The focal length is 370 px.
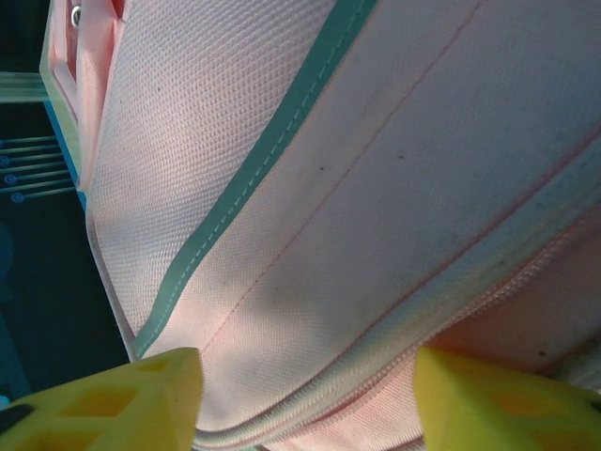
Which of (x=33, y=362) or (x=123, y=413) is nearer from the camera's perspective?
(x=123, y=413)

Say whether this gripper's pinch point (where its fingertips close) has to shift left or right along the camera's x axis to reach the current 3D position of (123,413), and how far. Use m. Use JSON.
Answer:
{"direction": "left", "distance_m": 0.031}

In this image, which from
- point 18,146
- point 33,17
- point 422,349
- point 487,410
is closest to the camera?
point 487,410

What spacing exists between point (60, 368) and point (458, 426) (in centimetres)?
78.8

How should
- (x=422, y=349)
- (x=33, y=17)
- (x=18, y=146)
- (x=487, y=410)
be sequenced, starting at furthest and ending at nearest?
(x=18, y=146) → (x=33, y=17) → (x=422, y=349) → (x=487, y=410)

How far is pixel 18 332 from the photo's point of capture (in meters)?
0.638

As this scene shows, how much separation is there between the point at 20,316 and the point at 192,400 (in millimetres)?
740

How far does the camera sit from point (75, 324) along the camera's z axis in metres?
0.694

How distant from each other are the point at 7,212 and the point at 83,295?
0.200 m

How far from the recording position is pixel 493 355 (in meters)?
0.081

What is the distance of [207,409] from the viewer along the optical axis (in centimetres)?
14.1

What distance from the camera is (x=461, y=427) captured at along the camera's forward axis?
0.067 meters

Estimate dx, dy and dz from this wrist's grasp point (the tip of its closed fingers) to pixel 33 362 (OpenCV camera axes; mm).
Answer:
(-475, 200, 549)

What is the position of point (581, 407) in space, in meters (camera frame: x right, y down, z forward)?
(0.047, 0.030, 0.061)

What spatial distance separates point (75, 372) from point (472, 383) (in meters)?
0.792

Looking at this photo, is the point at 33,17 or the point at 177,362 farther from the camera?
the point at 33,17

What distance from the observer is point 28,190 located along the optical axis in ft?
2.278

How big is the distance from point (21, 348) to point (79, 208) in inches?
10.84

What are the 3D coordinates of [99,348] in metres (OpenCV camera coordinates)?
(-0.394, 0.231, 0.708)

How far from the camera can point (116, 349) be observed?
72.7 cm

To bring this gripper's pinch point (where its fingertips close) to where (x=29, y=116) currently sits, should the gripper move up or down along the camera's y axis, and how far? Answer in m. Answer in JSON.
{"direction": "up", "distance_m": 0.258}

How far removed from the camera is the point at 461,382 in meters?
0.070

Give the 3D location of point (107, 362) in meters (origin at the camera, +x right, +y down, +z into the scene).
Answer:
(-0.379, 0.259, 0.711)

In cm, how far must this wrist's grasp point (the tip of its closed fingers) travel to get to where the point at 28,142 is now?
84.3

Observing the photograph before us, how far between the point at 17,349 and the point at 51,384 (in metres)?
0.084

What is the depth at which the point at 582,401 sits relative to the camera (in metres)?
0.063

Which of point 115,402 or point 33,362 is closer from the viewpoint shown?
point 115,402
